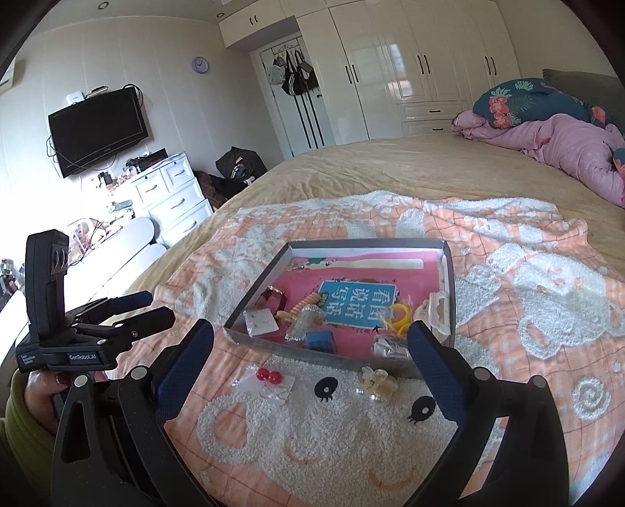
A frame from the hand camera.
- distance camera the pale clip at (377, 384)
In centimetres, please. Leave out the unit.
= 21.3
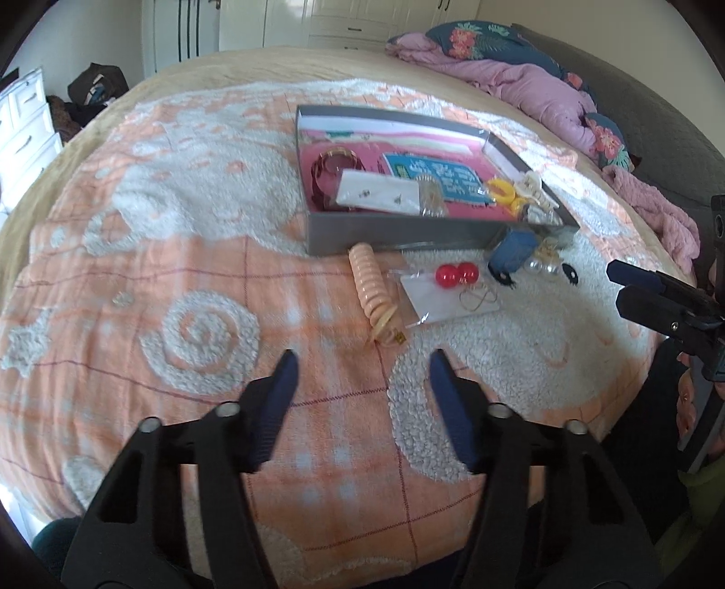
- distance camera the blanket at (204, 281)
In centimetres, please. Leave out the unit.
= 15.8
